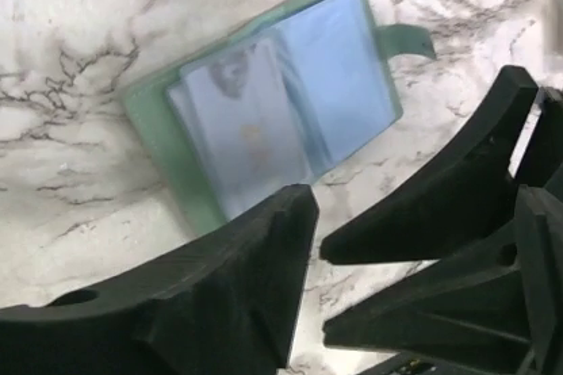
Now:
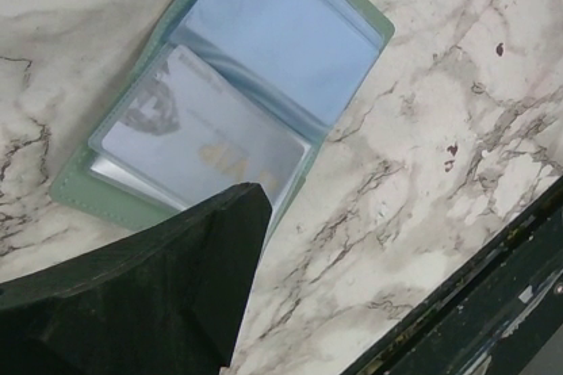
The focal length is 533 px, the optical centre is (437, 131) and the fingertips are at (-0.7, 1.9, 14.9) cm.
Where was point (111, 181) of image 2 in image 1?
[175, 111]
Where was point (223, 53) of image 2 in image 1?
[292, 63]
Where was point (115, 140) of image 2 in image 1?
[196, 80]
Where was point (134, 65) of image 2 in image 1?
[230, 36]
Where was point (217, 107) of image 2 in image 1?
[270, 99]
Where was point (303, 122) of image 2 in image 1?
[316, 150]
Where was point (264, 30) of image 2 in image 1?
[325, 62]
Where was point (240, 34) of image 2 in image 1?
[308, 55]
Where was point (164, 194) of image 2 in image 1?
[202, 146]
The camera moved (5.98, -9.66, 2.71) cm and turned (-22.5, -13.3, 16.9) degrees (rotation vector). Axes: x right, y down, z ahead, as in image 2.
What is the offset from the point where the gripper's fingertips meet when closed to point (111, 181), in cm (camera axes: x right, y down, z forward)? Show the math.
Same point in image 1: (175, 111)
Lens distortion: small
Corrected for the turn = (175, 111) rotated by (22.5, 13.3, -16.9) degrees = (278, -38)
Shift in y = -38 - 181 = -219 px
Pixels from centre = -38 - 131 = -169 px
Depth = (focal length * move down - pixels from centre * move ahead) / shift = (533 * (-9.66) - (-169) * 2.71) / (-219) = (-5148.78 - (-457.99)) / (-219) = -4690.79 / (-219) = 21.4 cm
Right of the camera ~ -13.3 cm
Down from the camera ~ 2.0 cm
From the fingertips = (right, down, depth) - fingertips = (-13.3, 2.0, 21.4) - (-0.7, 1.9, 14.9) = (-12.6, 0.1, 6.5) cm
Between the fingers? no
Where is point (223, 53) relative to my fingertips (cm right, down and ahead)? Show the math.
Same point in image 1: (292, 63)
Lens distortion: small
Corrected for the turn = (292, 63) rotated by (22.5, 13.3, -16.9) degrees = (362, -130)
Shift in y = -130 - 53 = -183 px
Pixels from centre = -130 - 131 = -261 px
Depth = (focal length * move down - pixels from centre * move ahead) / shift = (533 * (-9.66) - (-261) * 2.71) / (-183) = (-5148.78 - (-707.31)) / (-183) = -4441.47 / (-183) = 24.3 cm
Right of the camera = (x - centre x) * depth / focal length = (223 - 437) * 24.3 / 533 = -9.8 cm
Down from the camera = (y - centre y) * depth / focal length = (53 - 131) * 24.3 / 533 = -3.6 cm
From the fingertips = (right, down, depth) - fingertips = (-9.8, -3.6, 24.3) - (-0.7, 1.9, 14.9) = (-9.1, -5.5, 9.4) cm
Between the fingers? no
